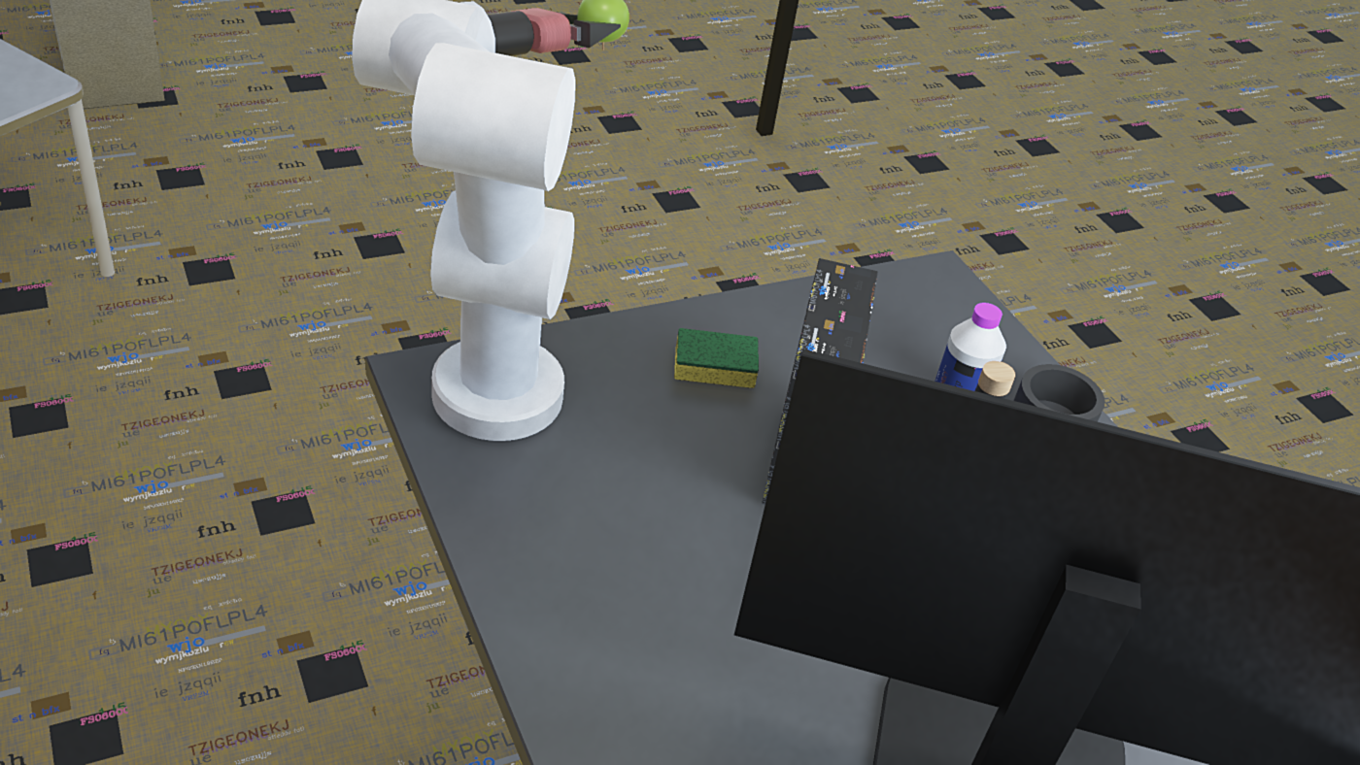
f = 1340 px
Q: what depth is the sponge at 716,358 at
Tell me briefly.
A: Roughly 152 cm from the viewpoint.
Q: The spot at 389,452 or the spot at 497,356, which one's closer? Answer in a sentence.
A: The spot at 497,356 is closest.
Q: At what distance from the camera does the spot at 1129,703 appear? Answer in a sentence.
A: I'd say 108 cm.
